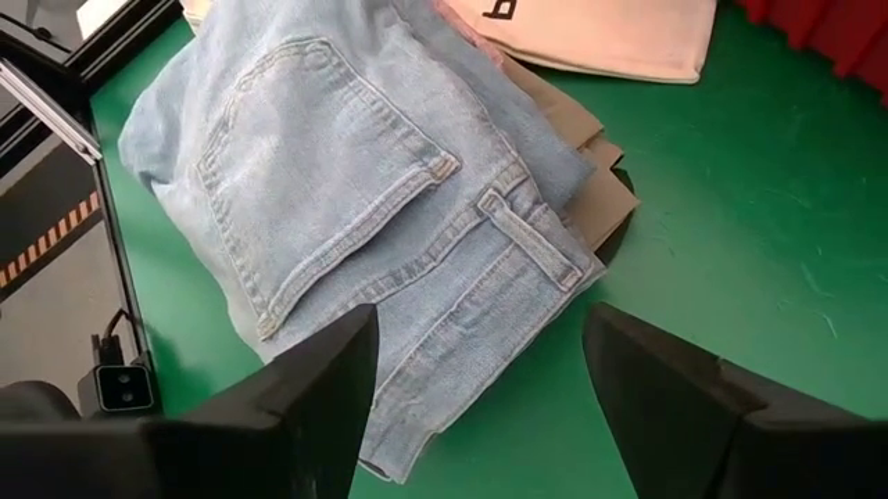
Check: the stitched back pocket at (326, 172) lies to the left of the end effector? (yes/no)
Yes.

In the direction the gripper is pointing, how far off is the stitched back pocket at (326, 172)?
0.17 metres.

